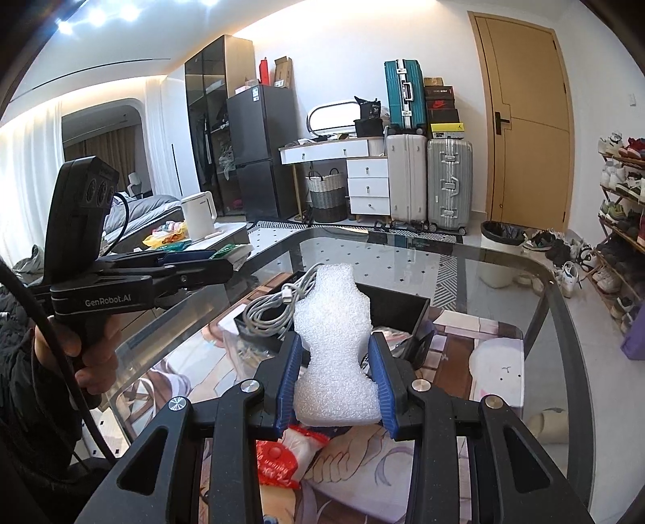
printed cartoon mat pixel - x=500, y=371
